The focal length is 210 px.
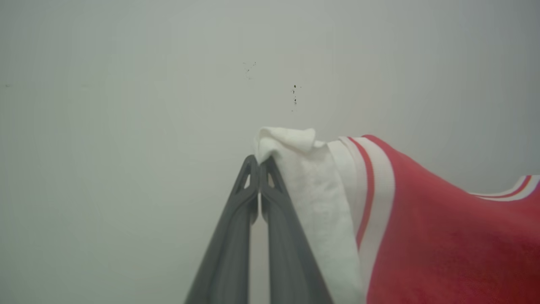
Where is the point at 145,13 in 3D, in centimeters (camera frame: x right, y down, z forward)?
(-15.1, -16.2, 24.5)

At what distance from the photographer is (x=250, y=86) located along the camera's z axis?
0.255 m

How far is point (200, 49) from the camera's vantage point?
247 mm

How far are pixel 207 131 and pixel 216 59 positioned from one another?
8.8 cm

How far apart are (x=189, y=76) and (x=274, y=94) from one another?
0.341ft

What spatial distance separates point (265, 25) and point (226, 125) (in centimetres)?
13.4

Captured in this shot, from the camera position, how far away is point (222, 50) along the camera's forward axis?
251mm

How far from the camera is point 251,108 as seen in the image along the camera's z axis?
0.257 meters

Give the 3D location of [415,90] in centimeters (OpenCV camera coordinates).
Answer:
(21.4, -8.1, 29.5)

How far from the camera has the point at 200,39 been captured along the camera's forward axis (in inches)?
9.71

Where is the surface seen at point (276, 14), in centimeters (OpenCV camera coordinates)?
(1.0, -16.8, 26.0)

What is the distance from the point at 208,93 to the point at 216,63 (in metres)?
0.037

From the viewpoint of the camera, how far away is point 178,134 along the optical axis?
0.805ft

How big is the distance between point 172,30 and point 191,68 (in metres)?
0.050

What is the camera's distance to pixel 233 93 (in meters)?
0.255

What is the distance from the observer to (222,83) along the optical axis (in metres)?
0.253

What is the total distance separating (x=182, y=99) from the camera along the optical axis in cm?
24.5
